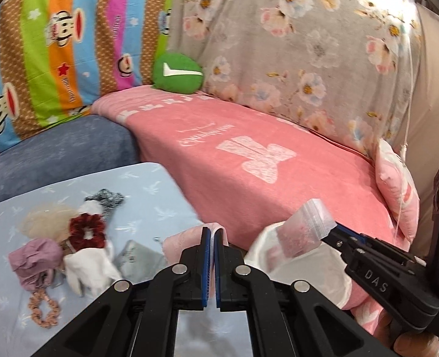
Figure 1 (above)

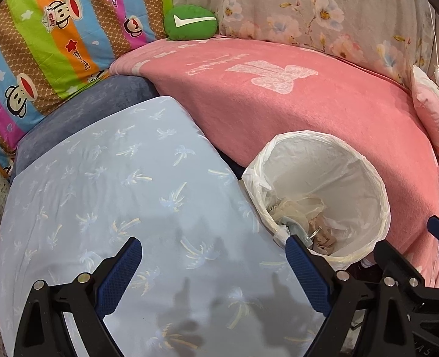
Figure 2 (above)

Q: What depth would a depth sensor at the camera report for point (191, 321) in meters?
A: 0.164 metres.
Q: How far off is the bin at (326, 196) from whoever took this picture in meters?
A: 0.392 metres.
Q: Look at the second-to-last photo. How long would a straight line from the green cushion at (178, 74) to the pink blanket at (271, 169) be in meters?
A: 0.940 metres.
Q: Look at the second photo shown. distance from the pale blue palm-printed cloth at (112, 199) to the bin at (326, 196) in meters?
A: 0.447 metres.
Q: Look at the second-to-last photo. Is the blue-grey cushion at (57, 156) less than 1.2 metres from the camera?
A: Yes.
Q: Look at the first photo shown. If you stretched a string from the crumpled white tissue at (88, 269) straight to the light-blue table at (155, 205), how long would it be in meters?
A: 0.225 metres.
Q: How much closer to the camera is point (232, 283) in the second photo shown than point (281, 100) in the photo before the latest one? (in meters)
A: 0.764 metres.
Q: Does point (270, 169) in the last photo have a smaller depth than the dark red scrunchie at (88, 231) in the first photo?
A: No.
